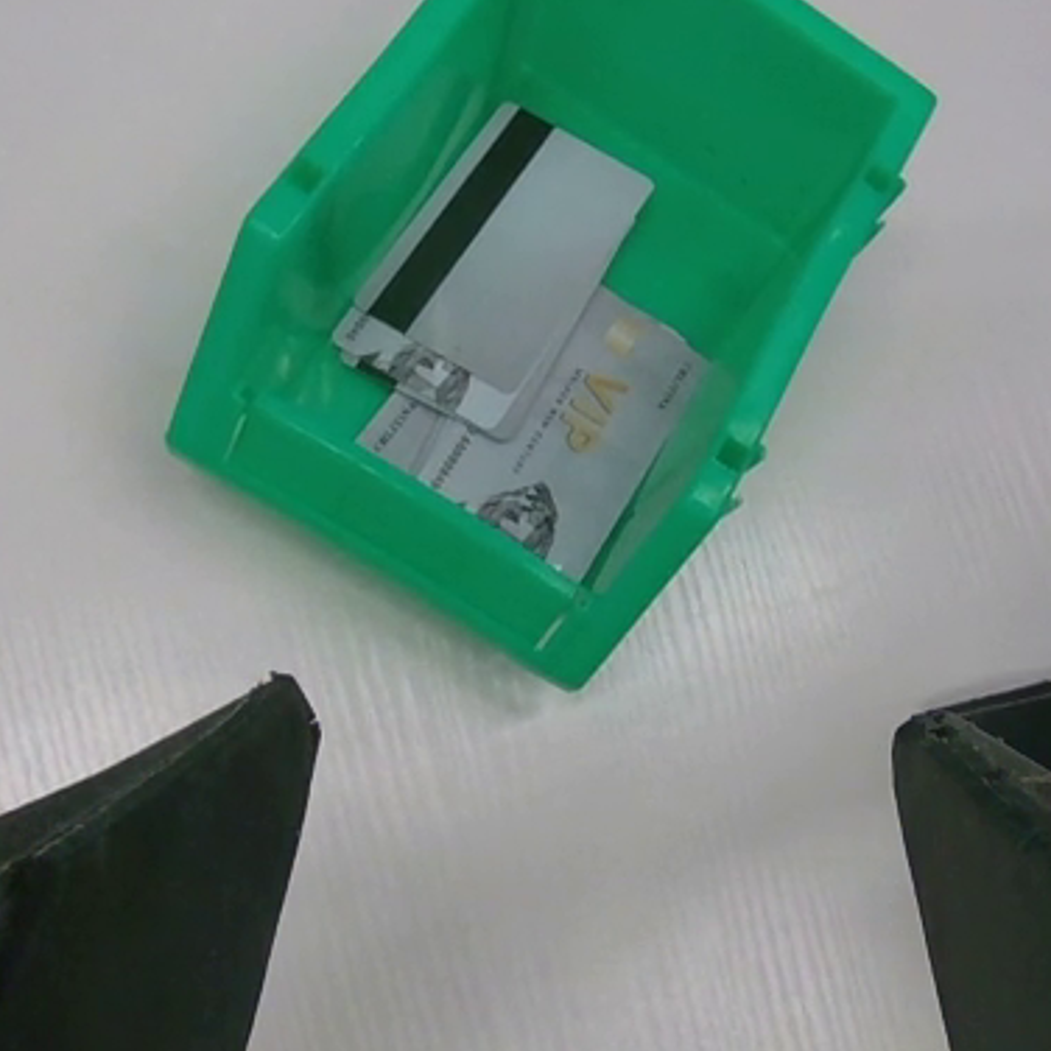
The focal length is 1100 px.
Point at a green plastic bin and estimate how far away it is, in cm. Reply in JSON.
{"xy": [630, 29], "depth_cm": 30.2}
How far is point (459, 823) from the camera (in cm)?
29.6
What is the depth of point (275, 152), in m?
0.317
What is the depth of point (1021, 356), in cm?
38.1
